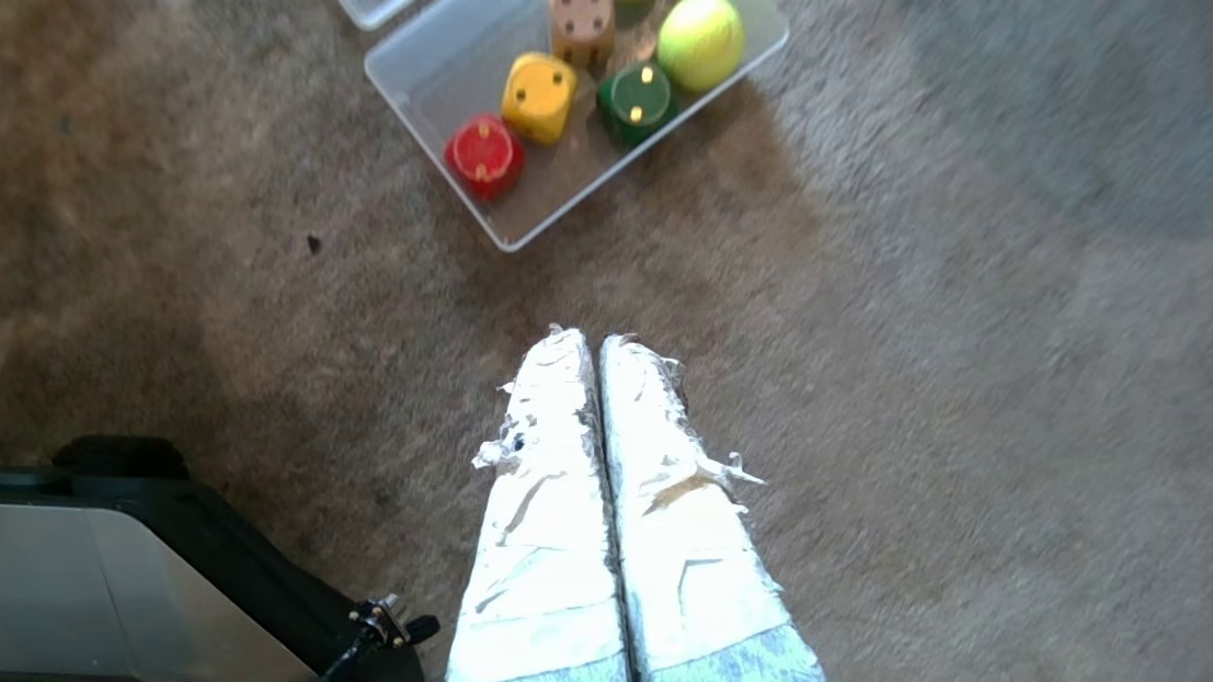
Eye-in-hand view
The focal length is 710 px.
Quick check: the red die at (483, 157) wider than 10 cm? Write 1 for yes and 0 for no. 0
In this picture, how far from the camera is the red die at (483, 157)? Around 54.3 cm.
